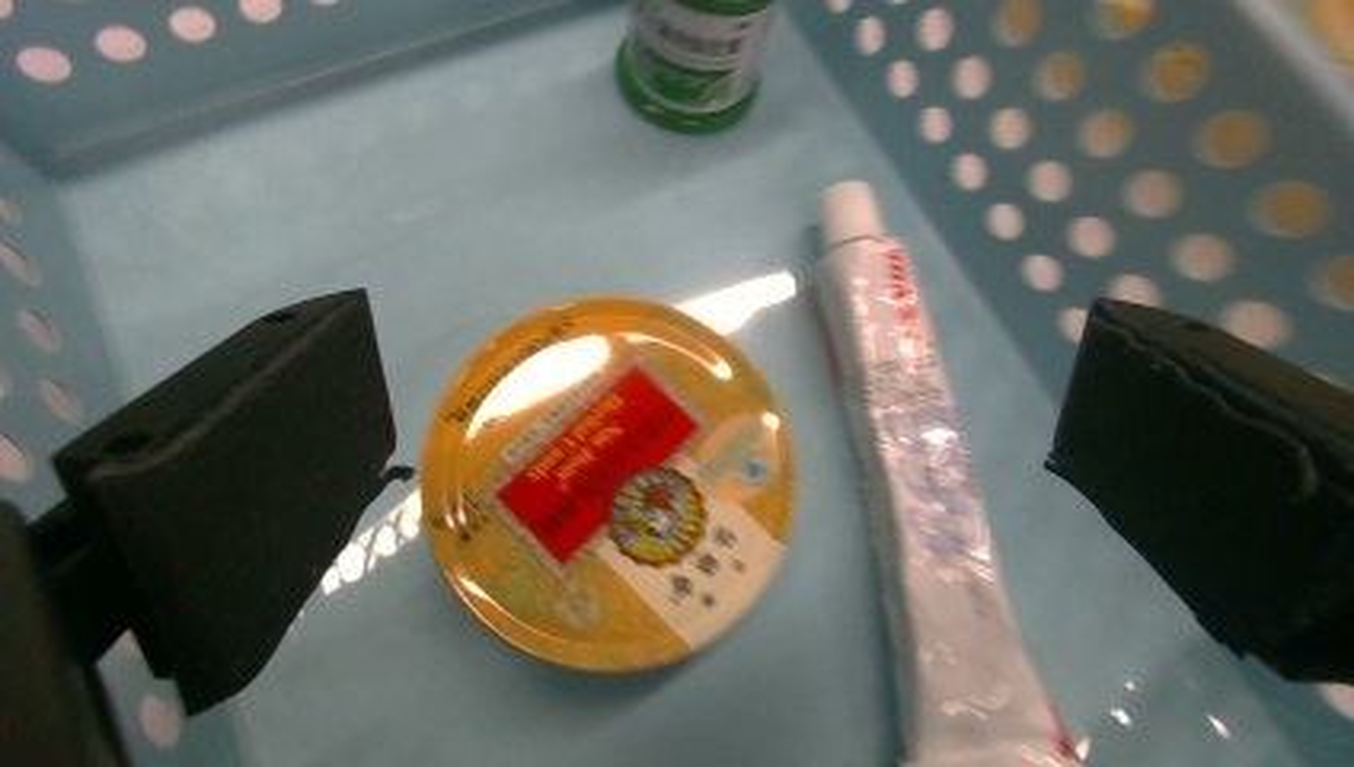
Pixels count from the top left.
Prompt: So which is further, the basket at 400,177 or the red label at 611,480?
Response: The basket.

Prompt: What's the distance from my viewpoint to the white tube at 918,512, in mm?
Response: 141 millimetres.

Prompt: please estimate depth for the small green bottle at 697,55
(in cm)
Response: 16 centimetres.

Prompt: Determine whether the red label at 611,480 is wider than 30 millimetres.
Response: No.

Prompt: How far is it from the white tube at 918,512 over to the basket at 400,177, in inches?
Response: 6 inches.

